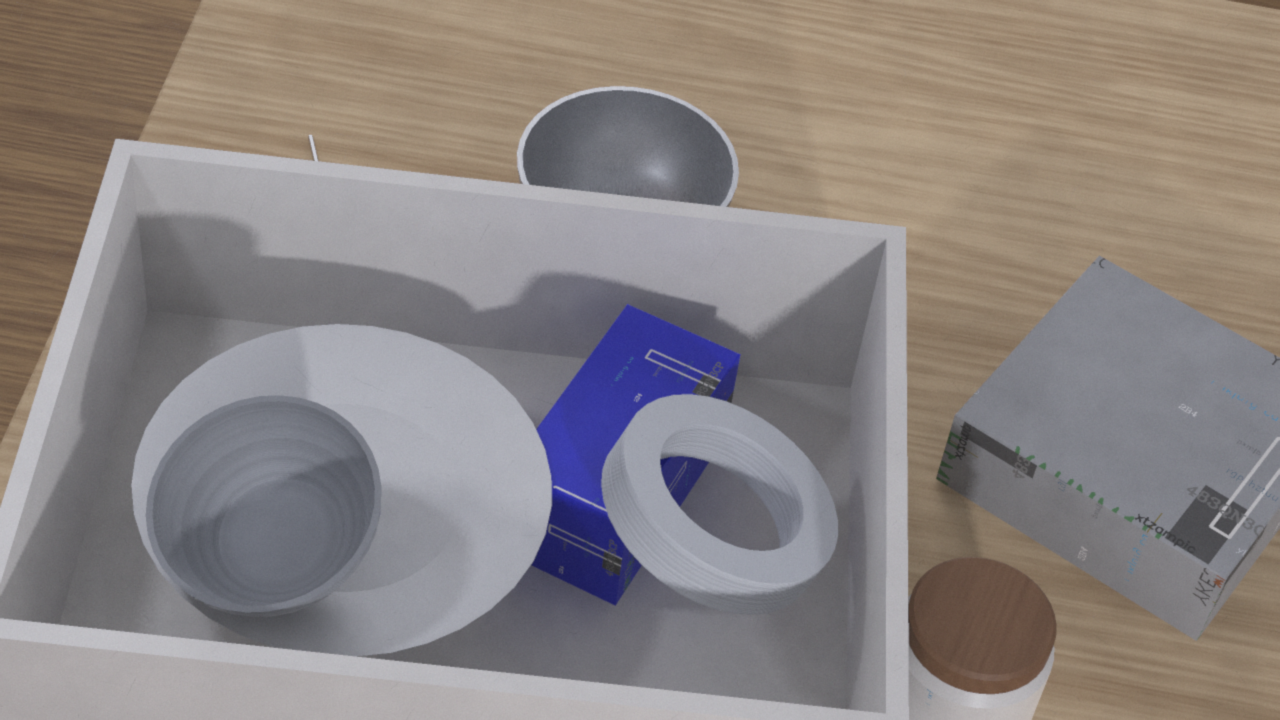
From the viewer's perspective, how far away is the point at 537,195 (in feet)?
3.873

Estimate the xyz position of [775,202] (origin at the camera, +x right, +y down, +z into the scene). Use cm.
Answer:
(7.8, -9.1, 136.2)

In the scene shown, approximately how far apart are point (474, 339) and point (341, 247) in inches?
3.67

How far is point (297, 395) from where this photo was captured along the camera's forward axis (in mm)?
1146

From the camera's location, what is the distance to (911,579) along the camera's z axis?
119.4 centimetres

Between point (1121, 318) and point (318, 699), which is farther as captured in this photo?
point (1121, 318)

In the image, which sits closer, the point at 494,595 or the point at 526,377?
the point at 494,595

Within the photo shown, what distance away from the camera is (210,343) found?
1.251m

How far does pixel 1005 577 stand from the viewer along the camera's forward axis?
1.081m

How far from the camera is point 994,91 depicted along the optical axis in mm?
1441

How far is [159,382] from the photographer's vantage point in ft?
4.039

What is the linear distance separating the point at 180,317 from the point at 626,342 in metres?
0.252

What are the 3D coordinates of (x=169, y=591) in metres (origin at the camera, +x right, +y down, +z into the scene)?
(-0.229, 0.113, 1.147)

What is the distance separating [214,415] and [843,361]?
357 mm

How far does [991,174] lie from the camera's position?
1393mm

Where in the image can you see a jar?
(978, 642)

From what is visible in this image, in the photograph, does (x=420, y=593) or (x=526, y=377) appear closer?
(x=420, y=593)

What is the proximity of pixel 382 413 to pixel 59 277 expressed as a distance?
1.145 m
